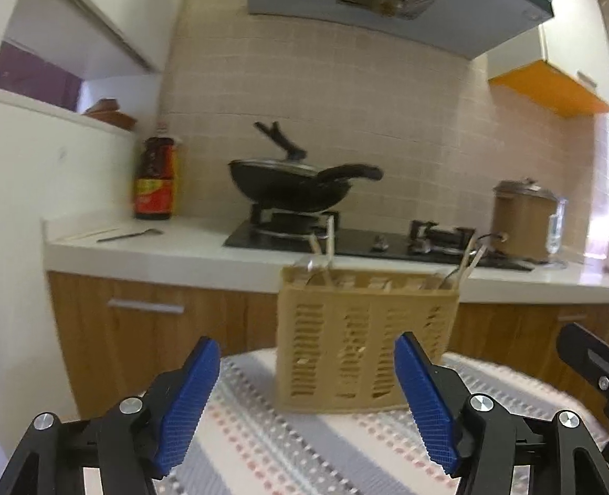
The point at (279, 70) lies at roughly 0.986 m from the camera.
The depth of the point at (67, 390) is 0.509 m.
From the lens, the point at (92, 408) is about 0.532 m away.
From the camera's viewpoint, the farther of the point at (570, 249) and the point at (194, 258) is the point at (570, 249).
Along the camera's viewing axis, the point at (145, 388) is 0.531 m out.
